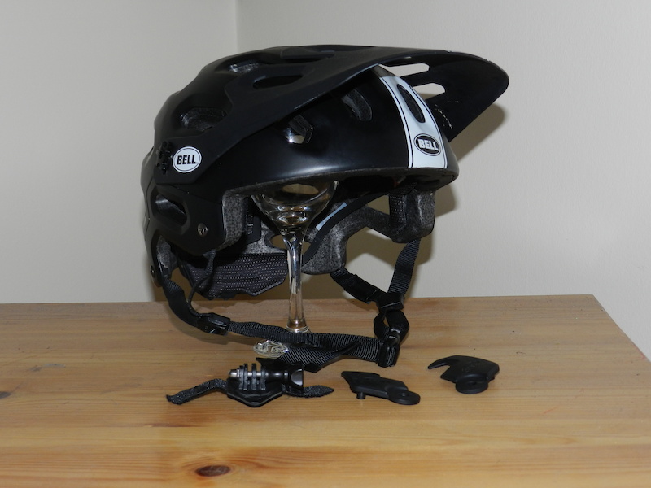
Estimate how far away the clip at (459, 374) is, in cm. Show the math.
Edge pixels: (427, 366), (495, 377)
Real span ≈ 4.8 cm
Apparent span = √((495 − 427)² + (377 − 366)²) = 69 px
Focal length ≈ 1000 px
Depth = focal length × real span ÷ apparent span = 1000 × 4.8 ÷ 69 = 69.6 cm
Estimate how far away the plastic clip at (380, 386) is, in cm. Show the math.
Edge pixels: (348, 384), (417, 394)
Real span ≈ 4.8 cm
Apparent span = √((417 − 348)² + (394 − 384)²) = 70 px
Depth = focal length × real span ÷ apparent span = 1000 × 4.8 ÷ 70 = 68.6 cm
